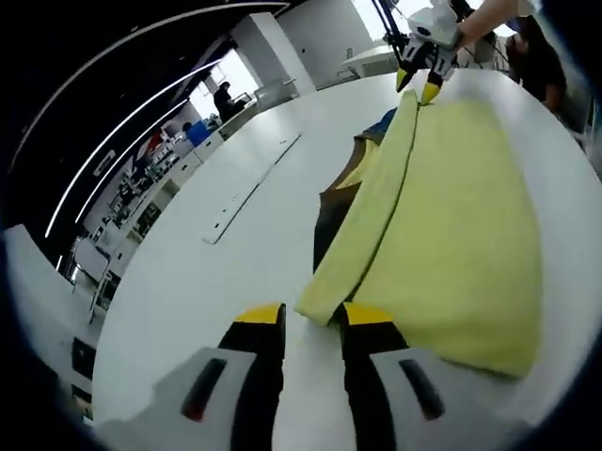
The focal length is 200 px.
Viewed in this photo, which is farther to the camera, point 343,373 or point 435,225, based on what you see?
point 435,225

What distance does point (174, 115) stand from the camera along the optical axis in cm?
472.2

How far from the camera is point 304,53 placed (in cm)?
350.1

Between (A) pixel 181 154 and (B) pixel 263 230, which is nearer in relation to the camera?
(B) pixel 263 230

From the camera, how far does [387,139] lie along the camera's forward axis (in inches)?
8.46

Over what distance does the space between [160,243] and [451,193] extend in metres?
0.59

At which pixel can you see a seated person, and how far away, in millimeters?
[226, 97], 2818 millimeters

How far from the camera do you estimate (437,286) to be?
0.10m

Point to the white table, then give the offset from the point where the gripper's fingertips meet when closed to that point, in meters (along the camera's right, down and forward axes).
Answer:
(235, 254), offset (-0.089, -0.010, 0.104)

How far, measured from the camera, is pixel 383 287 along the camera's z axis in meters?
0.12

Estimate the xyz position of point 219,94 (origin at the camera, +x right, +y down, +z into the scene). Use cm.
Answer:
(-163.9, -228.4, 277.4)

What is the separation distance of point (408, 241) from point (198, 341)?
0.23 m

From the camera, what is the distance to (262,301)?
0.17m

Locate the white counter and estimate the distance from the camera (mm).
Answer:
(216, 282), 210 mm

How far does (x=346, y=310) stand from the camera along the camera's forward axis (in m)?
0.10

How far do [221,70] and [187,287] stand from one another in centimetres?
616.5

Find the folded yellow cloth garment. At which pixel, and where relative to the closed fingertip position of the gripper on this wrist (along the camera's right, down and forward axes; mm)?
(451, 244), offset (103, -33, -10)

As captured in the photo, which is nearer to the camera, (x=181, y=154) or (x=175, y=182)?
(x=175, y=182)

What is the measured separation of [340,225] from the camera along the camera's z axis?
0.17 metres

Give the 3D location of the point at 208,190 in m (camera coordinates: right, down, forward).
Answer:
(-0.259, -0.078, 0.453)

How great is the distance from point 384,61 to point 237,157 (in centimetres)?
199.3
